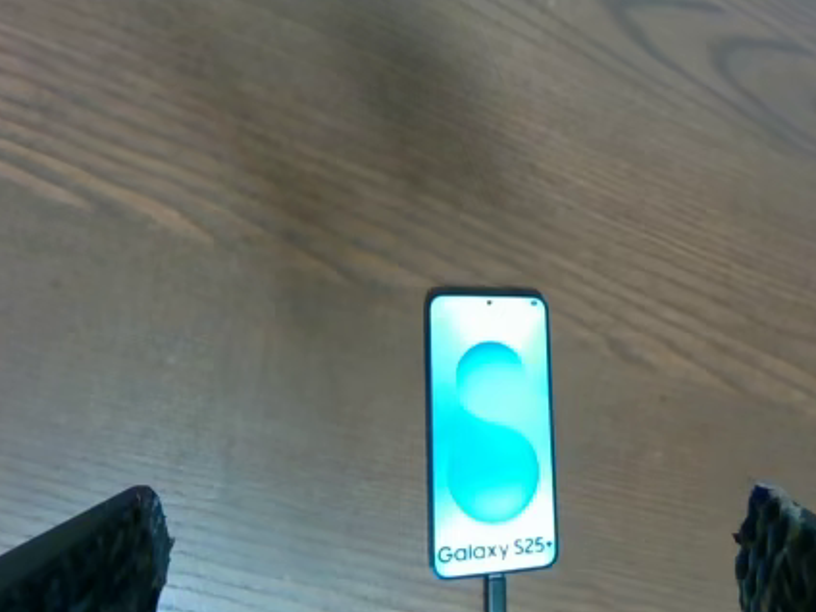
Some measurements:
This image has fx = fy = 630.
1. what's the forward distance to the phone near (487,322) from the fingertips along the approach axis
25.4 centimetres
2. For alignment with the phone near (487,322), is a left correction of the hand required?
No
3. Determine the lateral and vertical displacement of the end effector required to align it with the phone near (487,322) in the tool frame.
Right: 1.3 centimetres, then down: 9.4 centimetres
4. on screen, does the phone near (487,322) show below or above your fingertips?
Above
